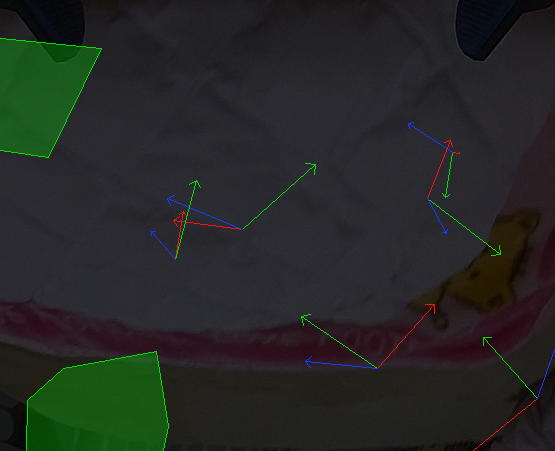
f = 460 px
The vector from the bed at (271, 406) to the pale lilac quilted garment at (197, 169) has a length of 836 mm.
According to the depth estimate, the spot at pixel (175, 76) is 177 mm from the camera.
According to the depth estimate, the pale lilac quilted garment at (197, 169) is 210 mm from the camera.
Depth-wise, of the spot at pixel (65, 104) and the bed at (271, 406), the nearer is the spot at pixel (65, 104).
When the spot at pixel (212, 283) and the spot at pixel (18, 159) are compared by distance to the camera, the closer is the spot at pixel (18, 159).
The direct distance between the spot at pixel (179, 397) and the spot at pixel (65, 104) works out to 846 mm.
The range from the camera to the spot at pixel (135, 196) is 226 mm.
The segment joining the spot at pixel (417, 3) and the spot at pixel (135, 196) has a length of 163 mm.
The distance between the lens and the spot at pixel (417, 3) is 167 mm.
